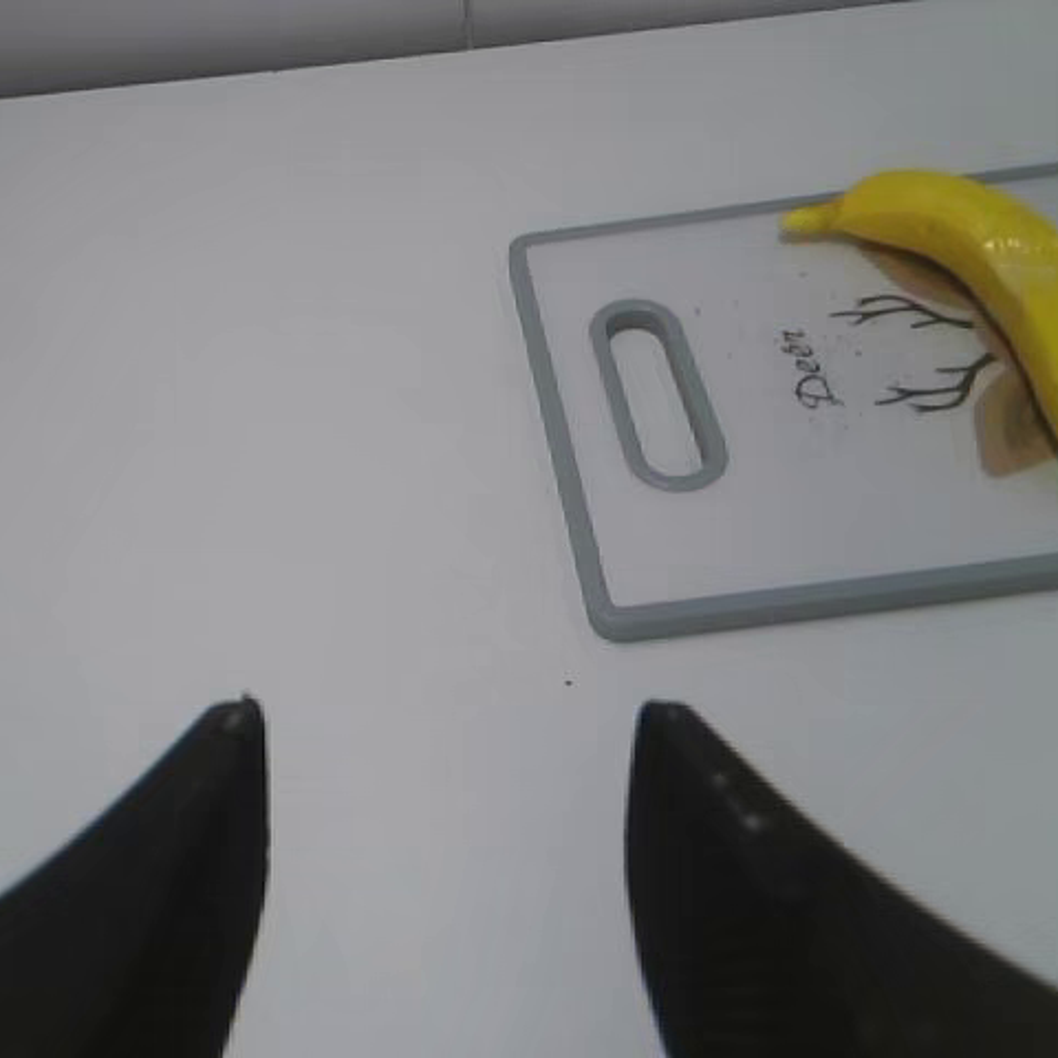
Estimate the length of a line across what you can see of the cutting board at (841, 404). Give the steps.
Physical size ~ 19.0 cm
Opposite edges: (550, 444), (1020, 380)
Size in pixels = sqrt((1020 - 550)**2 + (444 - 380)**2) = 474 px
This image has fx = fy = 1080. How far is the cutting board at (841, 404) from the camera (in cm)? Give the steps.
Distance from the camera = focal length * physical size / size in pixels = 1080 * 19.0 / 474 = 43.3 cm
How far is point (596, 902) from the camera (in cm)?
33.2
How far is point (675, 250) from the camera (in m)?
0.511
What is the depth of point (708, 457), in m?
0.429
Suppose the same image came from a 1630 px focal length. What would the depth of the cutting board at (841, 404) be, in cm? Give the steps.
Distance from the camera = focal length * physical size / size in pixels = 1630 * 19.0 / 474 = 65.3 cm
